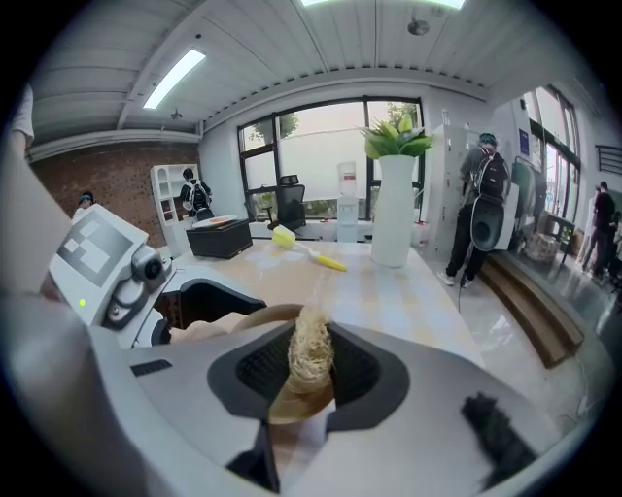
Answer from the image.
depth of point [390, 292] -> roughly 0.25 meters
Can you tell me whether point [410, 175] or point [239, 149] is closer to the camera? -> point [410, 175]
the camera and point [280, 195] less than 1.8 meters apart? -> nope
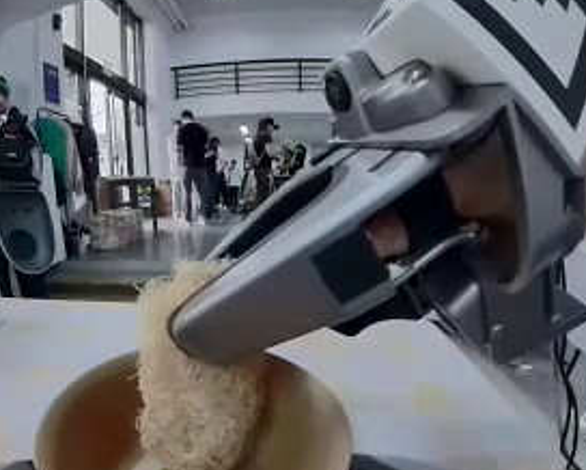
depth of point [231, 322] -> roughly 0.11 meters
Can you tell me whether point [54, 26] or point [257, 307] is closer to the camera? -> point [257, 307]
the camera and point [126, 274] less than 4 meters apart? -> yep
